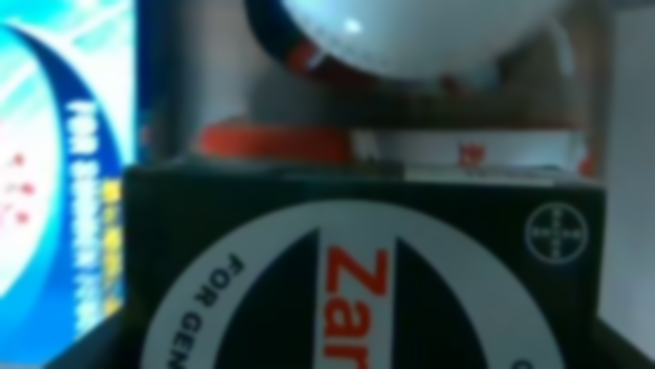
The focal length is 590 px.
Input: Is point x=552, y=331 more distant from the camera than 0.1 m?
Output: No.
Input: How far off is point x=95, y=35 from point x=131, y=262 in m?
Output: 0.081
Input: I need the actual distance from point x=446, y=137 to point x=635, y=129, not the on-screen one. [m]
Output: 0.058
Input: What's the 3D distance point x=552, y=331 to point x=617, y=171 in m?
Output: 0.109
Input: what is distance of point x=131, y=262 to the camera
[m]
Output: 0.080
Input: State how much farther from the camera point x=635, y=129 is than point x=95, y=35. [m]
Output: 0.024
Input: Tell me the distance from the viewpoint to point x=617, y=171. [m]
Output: 0.166
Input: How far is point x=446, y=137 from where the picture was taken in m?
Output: 0.152
